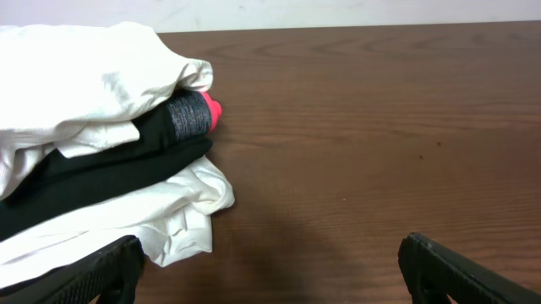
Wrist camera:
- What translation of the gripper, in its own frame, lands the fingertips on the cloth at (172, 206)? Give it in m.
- Left by 0.078 m / down by 0.060 m / forward by 0.102 m
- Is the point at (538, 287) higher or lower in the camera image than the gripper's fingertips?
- Lower
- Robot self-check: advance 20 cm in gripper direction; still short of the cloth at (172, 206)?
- No
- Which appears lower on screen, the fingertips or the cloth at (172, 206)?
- The fingertips
